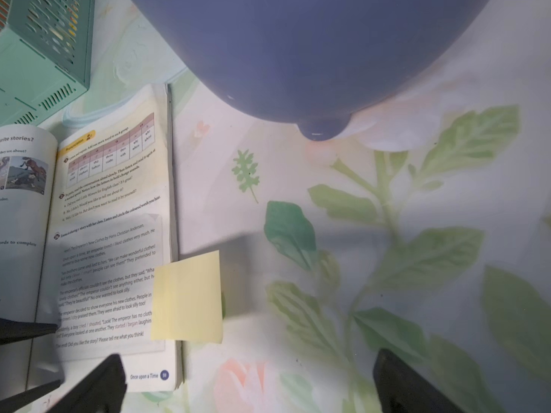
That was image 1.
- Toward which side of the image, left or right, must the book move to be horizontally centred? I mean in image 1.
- Right.
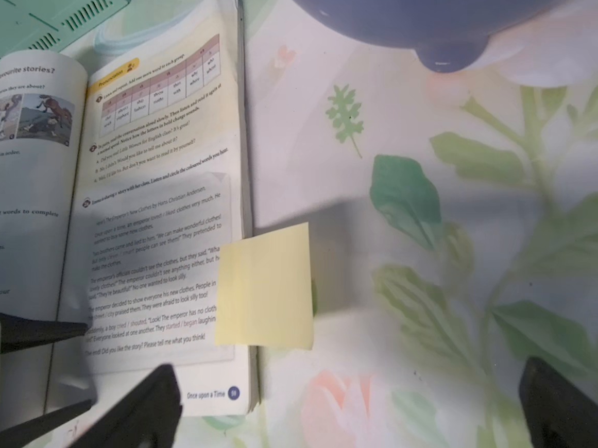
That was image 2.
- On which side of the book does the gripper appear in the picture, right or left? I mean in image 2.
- Right.
